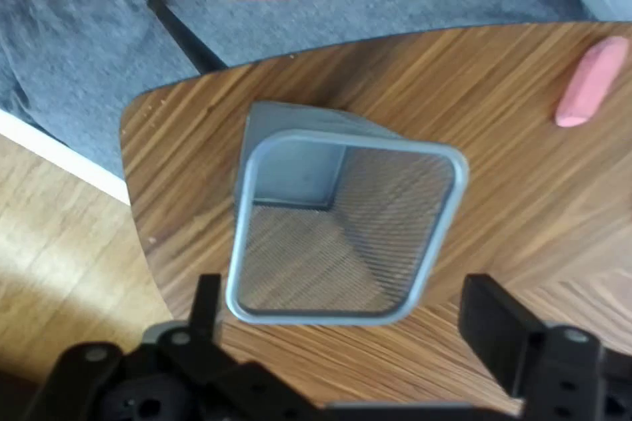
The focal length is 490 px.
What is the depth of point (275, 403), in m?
0.089
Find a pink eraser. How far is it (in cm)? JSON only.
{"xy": [603, 60], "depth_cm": 30.9}
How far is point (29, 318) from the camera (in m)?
1.509
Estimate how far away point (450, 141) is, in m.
0.332
